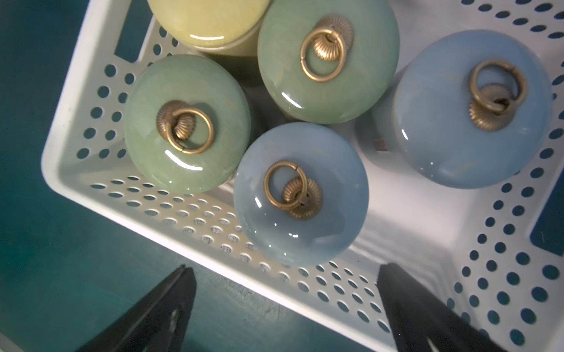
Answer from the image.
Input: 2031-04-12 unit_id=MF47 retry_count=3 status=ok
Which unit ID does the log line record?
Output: MF47
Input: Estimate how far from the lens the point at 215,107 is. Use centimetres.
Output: 11.1 cm
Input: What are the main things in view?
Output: Lidded containers, metal rings, a white basket, gripper fingers
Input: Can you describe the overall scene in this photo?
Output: Several rounded, glossy containers in pastel colours sit in a white plastic basket with round holes in its sides. Most have a brass-coloured ring on top. The basket rests on a dark teal surface, and two dark gripper fingers show at the bottom edge.
